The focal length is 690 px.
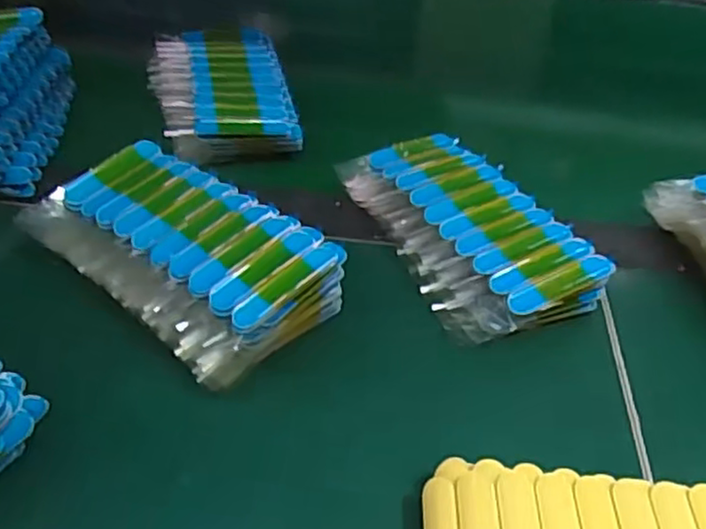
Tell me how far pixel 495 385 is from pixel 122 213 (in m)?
0.21

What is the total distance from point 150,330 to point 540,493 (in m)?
0.19

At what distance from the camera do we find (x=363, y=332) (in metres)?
0.36

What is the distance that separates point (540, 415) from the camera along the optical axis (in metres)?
0.33

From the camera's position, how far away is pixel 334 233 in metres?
0.41

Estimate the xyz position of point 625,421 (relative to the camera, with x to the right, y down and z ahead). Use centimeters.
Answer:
(13.0, 7.5, 33.1)

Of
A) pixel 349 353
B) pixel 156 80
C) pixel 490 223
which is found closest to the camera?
pixel 349 353

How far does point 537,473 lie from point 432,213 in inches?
6.50

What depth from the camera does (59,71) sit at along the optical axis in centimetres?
49.6

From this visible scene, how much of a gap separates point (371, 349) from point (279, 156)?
0.584ft

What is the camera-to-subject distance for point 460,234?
0.38m

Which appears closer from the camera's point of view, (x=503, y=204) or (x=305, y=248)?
(x=305, y=248)

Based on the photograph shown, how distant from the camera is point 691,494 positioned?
0.910 feet

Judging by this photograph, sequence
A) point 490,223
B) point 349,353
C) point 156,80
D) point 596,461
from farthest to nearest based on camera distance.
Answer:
point 156,80 > point 490,223 > point 349,353 > point 596,461

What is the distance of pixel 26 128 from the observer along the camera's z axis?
1.433 feet

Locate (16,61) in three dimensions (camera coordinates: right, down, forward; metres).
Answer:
(-0.219, -0.132, 0.448)

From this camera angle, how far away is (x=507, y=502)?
26.9 centimetres

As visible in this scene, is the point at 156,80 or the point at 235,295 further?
the point at 156,80

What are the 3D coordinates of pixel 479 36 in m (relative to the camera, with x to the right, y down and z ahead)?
(0.248, -0.447, 1.355)

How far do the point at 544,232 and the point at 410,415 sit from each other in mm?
132

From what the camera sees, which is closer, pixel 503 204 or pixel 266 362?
pixel 266 362

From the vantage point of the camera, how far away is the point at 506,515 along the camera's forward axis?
265 mm

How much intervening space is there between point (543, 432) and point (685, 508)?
67 mm
